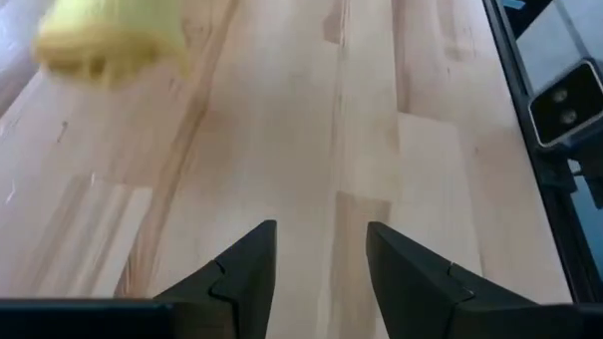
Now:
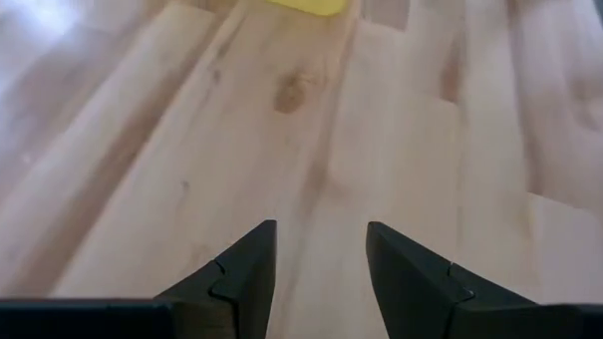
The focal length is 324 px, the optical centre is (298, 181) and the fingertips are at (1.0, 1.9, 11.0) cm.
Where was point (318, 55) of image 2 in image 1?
[206, 8]
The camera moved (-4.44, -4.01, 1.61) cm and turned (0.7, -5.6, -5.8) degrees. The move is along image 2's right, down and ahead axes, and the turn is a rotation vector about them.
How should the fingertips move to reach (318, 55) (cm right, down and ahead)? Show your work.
Match in image 1: (206, 8)
Lens distortion: small
Corrected for the turn = (206, 8) rotated by (-0.7, 5.6, 5.8) degrees = (257, 10)
Parallax in x = 257 - 318 = -61 px
Pixels from centre = 257 - 298 = -41 px
Depth = (focal length * move right - pixels from centre * move ahead) / parallax = (324 * (-4.44) - (-41) * 1.61) / (-61) = (-1438.56 - (-66.01)) / (-61) = -1372.55 / (-61) = 22.5 cm
Right of the camera = (x - centre x) * depth / focal length = (318 - 298) * 22.5 / 324 = 1.4 cm
Down from the camera = (y - centre y) * depth / focal length = (55 - 181) * 22.5 / 324 = -8.8 cm
Offset = (right, down, depth) - fingertips = (1.4, -8.8, 22.5) - (1.0, 1.9, 11.0) = (0.4, -10.7, 11.5) cm
If I closed now, would that point be between the fingertips? no
